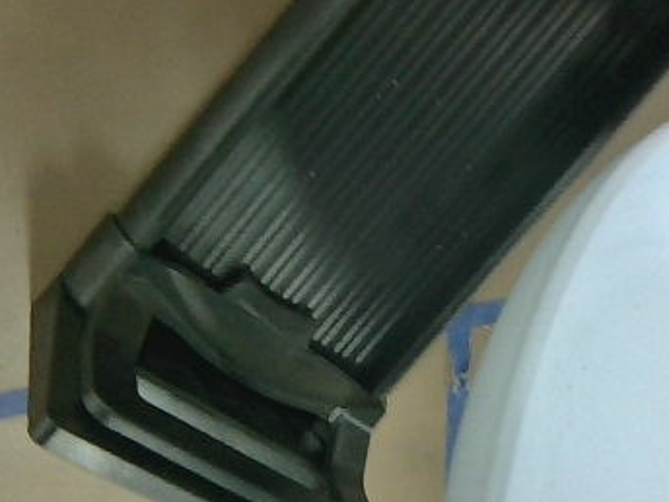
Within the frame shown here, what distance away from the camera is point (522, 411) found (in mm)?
139

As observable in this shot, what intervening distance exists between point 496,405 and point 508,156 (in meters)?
0.204

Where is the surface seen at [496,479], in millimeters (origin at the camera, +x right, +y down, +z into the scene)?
(24, 34, 132)

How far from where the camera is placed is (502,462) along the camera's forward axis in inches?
5.26

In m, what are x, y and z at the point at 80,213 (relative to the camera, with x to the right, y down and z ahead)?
(-0.086, -0.013, 0.315)

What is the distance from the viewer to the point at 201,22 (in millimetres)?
308

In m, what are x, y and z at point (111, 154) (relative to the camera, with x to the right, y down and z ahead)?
(-0.075, -0.033, 0.312)

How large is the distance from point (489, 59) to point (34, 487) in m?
0.224

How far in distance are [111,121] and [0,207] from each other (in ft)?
0.151

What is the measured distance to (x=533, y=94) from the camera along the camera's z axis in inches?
12.92

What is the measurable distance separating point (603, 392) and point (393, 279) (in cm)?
15.5

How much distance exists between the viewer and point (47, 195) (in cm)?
31.0

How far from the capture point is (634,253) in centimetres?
18.6

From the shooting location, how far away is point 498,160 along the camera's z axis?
0.334 metres

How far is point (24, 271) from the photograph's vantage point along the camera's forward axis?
0.314 meters

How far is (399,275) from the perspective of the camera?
33.9 centimetres
